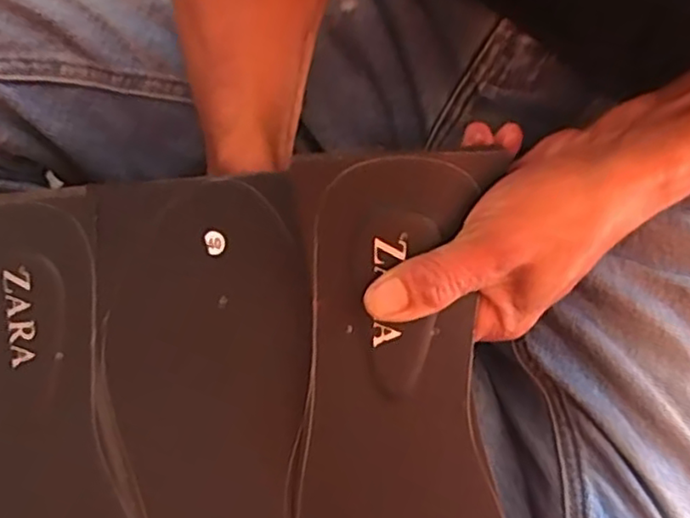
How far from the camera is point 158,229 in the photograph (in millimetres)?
304

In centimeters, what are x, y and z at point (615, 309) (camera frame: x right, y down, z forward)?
(14.2, 2.8, 33.2)

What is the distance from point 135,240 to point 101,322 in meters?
0.042

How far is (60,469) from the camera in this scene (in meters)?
0.301

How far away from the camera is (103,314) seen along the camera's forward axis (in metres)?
0.306

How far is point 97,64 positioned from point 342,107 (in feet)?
0.435

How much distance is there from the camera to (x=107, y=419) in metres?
0.302

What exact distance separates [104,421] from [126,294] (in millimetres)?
61

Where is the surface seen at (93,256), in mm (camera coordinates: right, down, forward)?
(-115, 2, 306)

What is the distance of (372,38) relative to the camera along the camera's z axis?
1.298ft

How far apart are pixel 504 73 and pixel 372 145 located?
8.5 cm

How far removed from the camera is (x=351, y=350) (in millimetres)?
275

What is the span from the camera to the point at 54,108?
0.363 m

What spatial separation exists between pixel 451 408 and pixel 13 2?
29.1cm

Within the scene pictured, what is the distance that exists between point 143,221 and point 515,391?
20.9cm

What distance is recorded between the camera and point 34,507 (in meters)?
0.301

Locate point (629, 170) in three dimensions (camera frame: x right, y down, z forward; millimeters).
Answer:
(109, -32, 252)

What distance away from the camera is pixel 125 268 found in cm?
30.5
